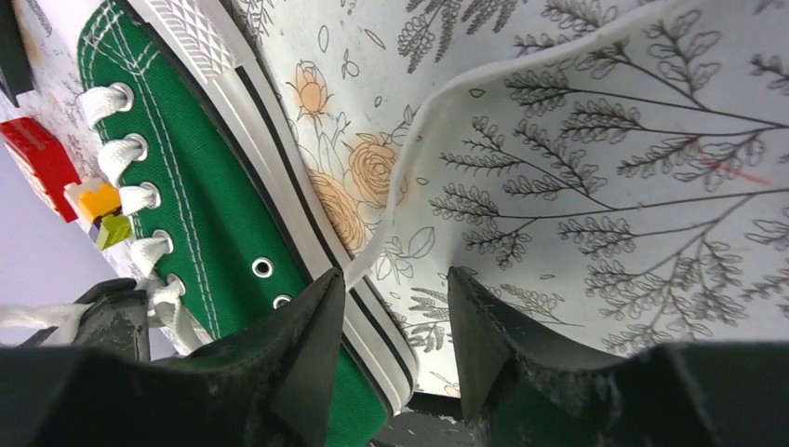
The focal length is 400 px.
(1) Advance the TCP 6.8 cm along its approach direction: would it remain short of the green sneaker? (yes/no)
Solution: no
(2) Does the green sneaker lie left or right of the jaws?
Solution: left
